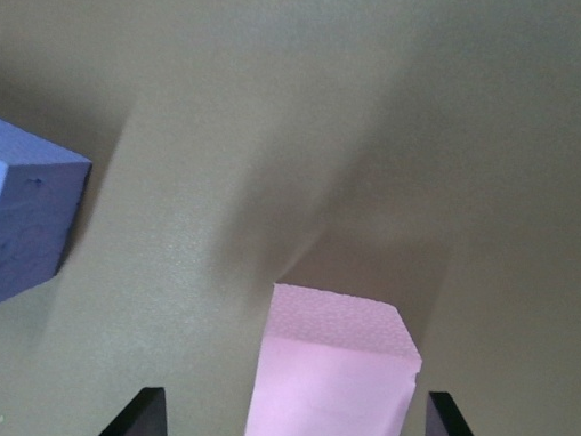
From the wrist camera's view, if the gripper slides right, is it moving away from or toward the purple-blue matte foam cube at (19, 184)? away from
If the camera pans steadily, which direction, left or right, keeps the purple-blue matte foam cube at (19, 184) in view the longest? left
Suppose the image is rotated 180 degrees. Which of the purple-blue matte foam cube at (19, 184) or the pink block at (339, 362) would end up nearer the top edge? the pink block
